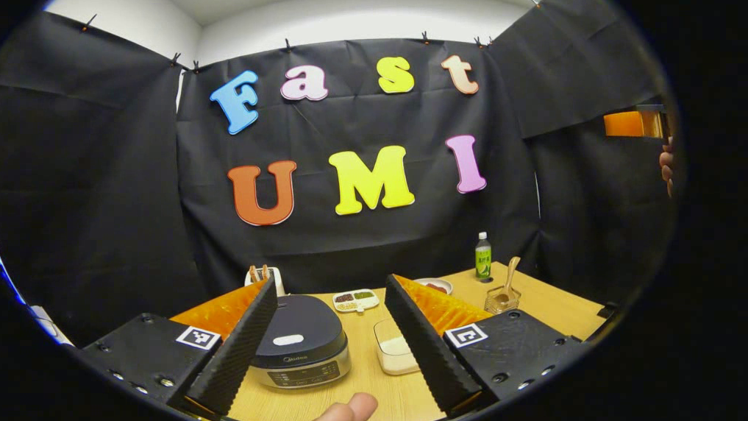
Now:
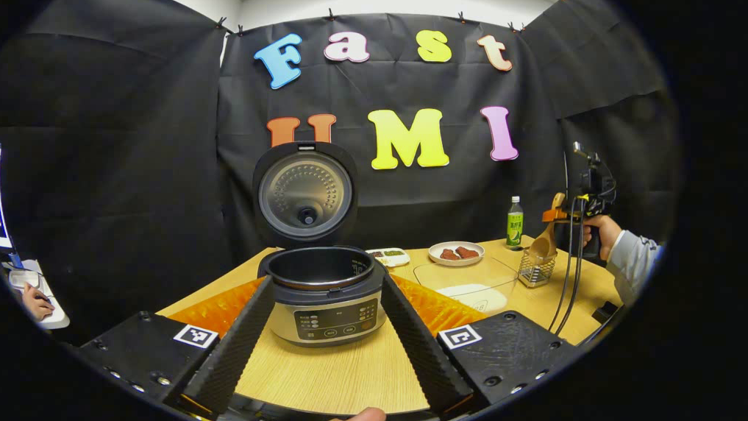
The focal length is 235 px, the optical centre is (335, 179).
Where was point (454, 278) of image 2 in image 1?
hidden
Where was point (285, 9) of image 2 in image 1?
[244, 38]
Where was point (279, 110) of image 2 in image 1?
[239, 158]
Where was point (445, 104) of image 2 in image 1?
[408, 139]
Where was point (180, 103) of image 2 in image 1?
[140, 155]
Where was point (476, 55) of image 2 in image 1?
[441, 80]
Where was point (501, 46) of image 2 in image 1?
[466, 66]
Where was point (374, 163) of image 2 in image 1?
[338, 209]
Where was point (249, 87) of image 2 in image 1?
[208, 132]
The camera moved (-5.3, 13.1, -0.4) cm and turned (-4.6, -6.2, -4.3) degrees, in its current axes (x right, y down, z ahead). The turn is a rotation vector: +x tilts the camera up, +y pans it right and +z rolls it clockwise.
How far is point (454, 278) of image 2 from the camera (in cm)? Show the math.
Match in image 1: hidden, so can't triangulate
Depth by eye: about 48.8 cm
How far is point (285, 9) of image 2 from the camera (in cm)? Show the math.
Match in image 1: (244, 38)
Lens distortion: too large to triangulate
Depth by eye: about 133.7 cm
